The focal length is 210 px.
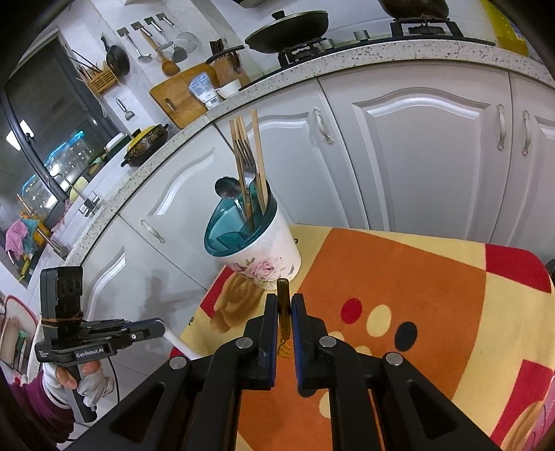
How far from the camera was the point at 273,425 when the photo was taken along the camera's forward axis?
0.640 ft

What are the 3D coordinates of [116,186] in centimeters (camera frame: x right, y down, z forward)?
(-86.7, -31.7, 85.5)

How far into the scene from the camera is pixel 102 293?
0.50 meters

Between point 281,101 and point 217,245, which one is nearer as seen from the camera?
point 217,245

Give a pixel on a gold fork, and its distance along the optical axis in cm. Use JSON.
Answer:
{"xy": [283, 312], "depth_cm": 11.7}

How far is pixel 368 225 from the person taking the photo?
718mm

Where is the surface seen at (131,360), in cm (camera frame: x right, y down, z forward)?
(-55.1, 42.5, 56.9)

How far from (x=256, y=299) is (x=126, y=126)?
1.18 m

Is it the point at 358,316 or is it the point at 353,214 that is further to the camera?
the point at 353,214

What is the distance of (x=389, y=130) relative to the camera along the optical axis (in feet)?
1.29

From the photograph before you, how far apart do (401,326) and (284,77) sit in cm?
53.8

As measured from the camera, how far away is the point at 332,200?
718 millimetres

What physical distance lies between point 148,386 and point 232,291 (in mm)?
333

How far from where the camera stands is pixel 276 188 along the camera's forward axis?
840 mm

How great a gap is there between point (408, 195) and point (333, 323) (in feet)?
1.50

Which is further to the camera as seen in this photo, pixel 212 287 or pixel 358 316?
pixel 212 287

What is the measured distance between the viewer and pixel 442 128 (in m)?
0.30

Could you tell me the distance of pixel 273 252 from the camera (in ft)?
0.91

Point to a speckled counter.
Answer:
(347,58)
